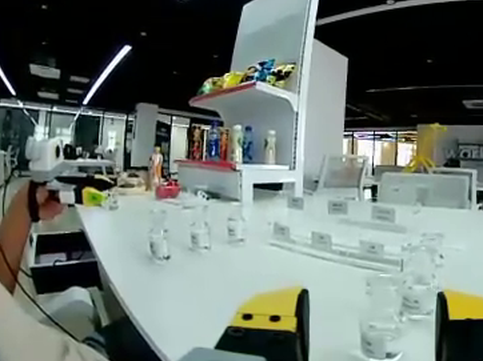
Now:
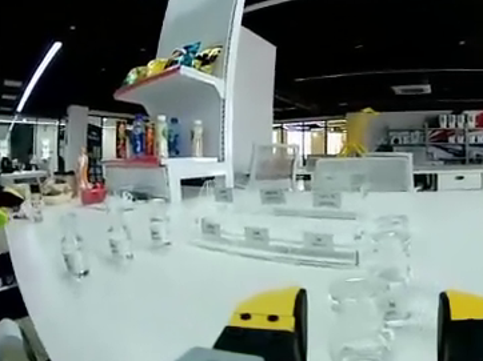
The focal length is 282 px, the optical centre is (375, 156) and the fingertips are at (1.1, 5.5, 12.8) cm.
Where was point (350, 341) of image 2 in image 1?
[374, 321]
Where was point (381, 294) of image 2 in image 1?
[402, 289]
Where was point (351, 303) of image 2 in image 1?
[374, 289]
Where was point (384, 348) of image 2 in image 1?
[398, 327]
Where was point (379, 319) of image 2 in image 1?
[397, 303]
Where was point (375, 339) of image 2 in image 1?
[392, 320]
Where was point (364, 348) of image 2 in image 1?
[384, 327]
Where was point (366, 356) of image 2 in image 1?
[380, 329]
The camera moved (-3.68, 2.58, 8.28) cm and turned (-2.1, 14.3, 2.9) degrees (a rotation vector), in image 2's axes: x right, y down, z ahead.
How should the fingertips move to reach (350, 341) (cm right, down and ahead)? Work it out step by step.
In image 1: (374, 321)
Lens distortion: too large to triangulate
Depth: about 15.3 cm
Right of the camera: about -1.6 cm
Down from the camera: about 12.0 cm
From the fingertips = (right, down, depth) - fingertips = (-1.6, 12.0, 15.3) - (1.1, 5.5, 12.8) = (-2.7, 6.5, 2.5) cm
Would the fingertips close on that exact spot? no
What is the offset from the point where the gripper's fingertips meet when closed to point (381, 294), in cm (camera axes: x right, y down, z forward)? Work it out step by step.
In image 1: (402, 289)
Lens distortion: noticeable, but triangulation still works here
Without the rotation = (402, 289) rotated by (2.1, -14.3, -2.9) degrees = (338, 277)
Parallax in x = 338 - 381 = -43 px
Pixels from centre = 338 - 375 = -37 px
Depth = (focal length * move right - pixels from centre * move ahead) / parallax = (282 * (-3.68) - (-37) * 8.28) / (-43) = (-1037.76 - (-306.36)) / (-43) = -731.4 / (-43) = 17.0 cm
Right of the camera: about 0.4 cm
Down from the camera: about 9.0 cm
From the fingertips = (right, down, depth) - fingertips = (0.4, 9.0, 17.0) - (1.1, 5.5, 12.8) = (-0.7, 3.5, 4.2) cm
Would the fingertips close on that exact spot? no
